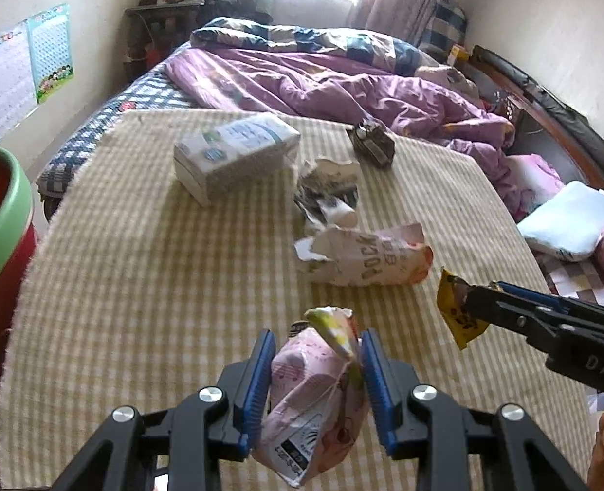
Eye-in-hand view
Tell me if the pink wrapper at pixel 312,419 is beyond 0.04 meters from the camera. Yes or no? Yes
distance from the pink wrapper at pixel 312,419 to the purple quilt at pixel 346,83? Approx. 1.136 meters
Guess how far the dark headboard at pixel 555,108 is from the lens. Approx. 1.025 meters
how far away is the white-blue carton at pixel 234,152 from the camera in this shot Approx. 0.239 meters
How far is the white Pocky box at pixel 370,259 from me, looking through this camera? Approx. 0.199 meters
Estimate the distance from the camera to the checked mat at pixel 151,273. Approx. 0.195 meters
Give the depth of the purple quilt at pixel 346,83 relative to the camera. Approx. 0.995 meters
How far from the camera would you say the spot at pixel 458,23 is? Approx. 1.877 meters
